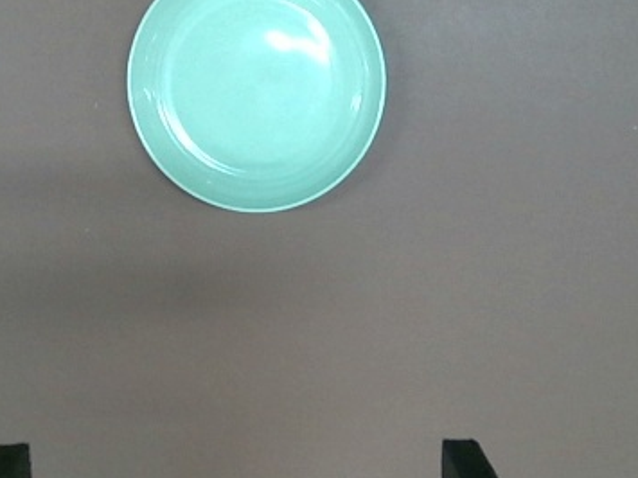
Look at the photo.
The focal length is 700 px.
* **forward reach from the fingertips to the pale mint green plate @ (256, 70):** 405 millimetres.
